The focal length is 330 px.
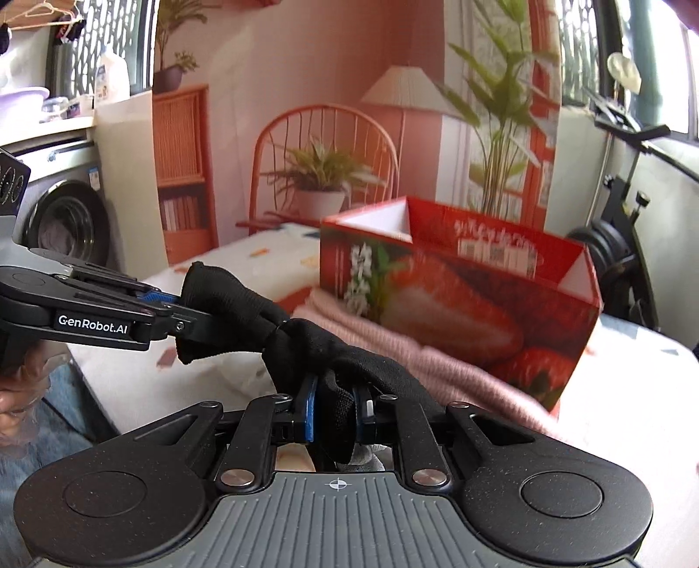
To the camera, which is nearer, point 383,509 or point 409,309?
point 383,509

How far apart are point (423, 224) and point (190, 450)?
51.2 centimetres

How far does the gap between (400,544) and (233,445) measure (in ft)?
0.144

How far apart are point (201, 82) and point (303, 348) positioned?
943 millimetres

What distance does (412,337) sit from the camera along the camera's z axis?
0.341 meters

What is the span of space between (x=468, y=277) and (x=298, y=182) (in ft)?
2.341

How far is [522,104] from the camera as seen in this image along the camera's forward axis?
68.8 cm

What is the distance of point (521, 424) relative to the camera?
0.189 m

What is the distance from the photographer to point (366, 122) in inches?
30.53

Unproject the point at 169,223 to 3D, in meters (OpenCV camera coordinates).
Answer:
(-0.533, -0.267, 0.934)

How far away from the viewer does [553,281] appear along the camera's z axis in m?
0.403

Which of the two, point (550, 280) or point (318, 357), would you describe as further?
point (550, 280)

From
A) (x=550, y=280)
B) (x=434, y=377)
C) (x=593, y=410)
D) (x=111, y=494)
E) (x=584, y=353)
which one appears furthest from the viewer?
(x=550, y=280)

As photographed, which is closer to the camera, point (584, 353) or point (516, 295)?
point (516, 295)

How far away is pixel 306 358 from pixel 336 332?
6.06 inches

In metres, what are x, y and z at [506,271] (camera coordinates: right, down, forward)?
(0.147, -0.029, 0.250)

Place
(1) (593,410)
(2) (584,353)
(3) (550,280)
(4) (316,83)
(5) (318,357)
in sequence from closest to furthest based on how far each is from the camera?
(5) (318,357) → (1) (593,410) → (2) (584,353) → (3) (550,280) → (4) (316,83)

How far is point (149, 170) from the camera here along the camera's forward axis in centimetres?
111.6

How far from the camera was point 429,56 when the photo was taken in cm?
65.7

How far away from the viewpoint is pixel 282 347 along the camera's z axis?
0.494 feet

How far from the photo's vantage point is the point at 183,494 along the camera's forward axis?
4.8 cm

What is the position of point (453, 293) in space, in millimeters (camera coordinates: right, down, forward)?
(111, -11, 291)

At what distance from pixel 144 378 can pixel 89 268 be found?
0.183m
